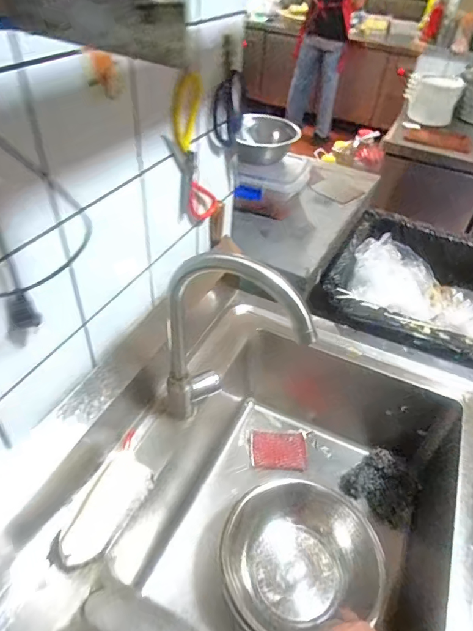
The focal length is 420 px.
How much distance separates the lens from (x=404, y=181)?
76.61 inches

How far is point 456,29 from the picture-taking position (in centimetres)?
177.6

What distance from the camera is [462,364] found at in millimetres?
777

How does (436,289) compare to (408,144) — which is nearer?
(436,289)

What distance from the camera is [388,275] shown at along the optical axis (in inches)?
39.21

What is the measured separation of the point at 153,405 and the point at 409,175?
1711mm

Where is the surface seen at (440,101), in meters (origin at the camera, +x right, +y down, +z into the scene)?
(0.854, -0.898, 1.758)

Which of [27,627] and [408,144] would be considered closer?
[27,627]

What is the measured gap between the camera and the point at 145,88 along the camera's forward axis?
61.1 cm

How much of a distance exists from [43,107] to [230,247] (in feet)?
1.633

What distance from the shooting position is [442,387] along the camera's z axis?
772mm

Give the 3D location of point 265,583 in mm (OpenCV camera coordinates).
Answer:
(49, 449, 703)

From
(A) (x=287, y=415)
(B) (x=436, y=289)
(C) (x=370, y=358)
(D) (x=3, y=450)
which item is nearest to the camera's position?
(D) (x=3, y=450)

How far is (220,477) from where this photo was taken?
33.60 inches

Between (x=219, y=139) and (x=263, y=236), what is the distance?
13.01 inches

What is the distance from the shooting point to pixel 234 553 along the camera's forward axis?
67.0cm

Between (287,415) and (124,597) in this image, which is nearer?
(124,597)

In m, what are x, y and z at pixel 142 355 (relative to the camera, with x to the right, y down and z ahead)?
(-0.146, 0.062, 0.649)

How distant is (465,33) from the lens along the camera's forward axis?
177.1 centimetres

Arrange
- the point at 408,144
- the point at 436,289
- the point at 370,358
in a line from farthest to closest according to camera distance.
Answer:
the point at 408,144, the point at 436,289, the point at 370,358

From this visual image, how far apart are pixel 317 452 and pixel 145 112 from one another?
735mm

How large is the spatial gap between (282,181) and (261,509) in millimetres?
773

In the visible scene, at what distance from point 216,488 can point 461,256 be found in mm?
870
